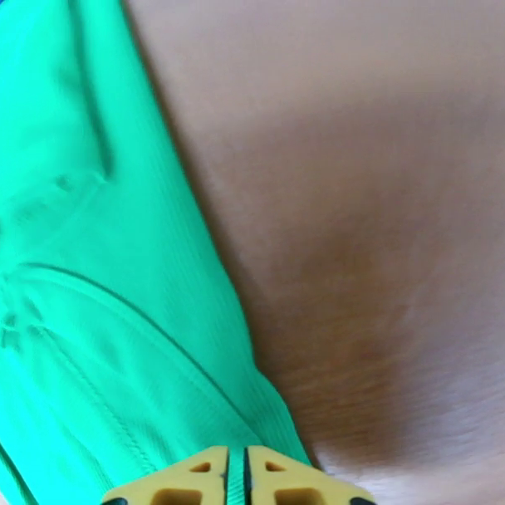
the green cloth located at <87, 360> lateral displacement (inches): 2.2 to the left
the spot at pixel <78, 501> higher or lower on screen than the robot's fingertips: lower
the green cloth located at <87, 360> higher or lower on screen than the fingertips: higher
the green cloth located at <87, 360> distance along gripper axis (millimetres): 27
